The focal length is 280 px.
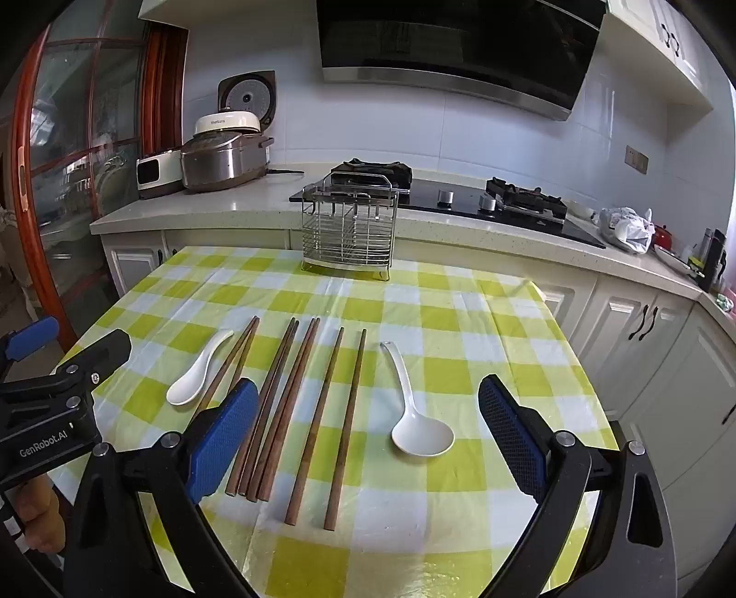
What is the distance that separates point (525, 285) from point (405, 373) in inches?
14.97

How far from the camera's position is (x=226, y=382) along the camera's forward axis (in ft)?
0.932

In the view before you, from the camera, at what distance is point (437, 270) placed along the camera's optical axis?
1.795ft

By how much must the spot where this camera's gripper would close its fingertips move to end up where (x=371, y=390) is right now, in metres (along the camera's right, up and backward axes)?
(0.001, -0.057, -0.166)

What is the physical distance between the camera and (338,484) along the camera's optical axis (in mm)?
202

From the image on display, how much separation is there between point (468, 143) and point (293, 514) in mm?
1150

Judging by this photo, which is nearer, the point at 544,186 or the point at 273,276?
the point at 273,276

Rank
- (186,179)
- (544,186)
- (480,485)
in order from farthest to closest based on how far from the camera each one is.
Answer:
(544,186) > (186,179) > (480,485)

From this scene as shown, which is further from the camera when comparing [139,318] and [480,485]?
[139,318]

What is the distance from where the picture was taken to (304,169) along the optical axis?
101.5 centimetres

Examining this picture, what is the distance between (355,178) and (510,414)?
71.5 centimetres

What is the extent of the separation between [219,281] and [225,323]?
0.135 metres

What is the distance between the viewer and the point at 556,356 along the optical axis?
348mm

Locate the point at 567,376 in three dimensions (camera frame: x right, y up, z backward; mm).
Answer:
(274, -100, -315)

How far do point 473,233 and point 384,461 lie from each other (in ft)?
1.412

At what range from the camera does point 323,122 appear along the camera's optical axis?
918mm

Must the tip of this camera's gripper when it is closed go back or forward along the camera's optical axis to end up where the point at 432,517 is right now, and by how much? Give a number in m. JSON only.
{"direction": "forward", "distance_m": 0.051}

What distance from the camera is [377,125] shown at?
2.985 feet

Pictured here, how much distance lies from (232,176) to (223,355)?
0.657m

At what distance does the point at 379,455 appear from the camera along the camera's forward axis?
9.09 inches

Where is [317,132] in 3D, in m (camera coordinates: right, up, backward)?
(-0.202, 0.665, -0.943)

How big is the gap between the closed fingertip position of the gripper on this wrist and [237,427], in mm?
64

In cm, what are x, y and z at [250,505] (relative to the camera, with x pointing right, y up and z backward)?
(-9.9, -16.7, -17.6)

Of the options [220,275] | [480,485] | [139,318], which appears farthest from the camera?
[220,275]

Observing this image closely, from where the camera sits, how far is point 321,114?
0.901 meters

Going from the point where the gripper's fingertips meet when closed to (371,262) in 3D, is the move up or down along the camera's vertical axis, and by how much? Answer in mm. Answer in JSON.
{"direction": "up", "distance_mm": 107}

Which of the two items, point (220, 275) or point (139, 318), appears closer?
point (139, 318)
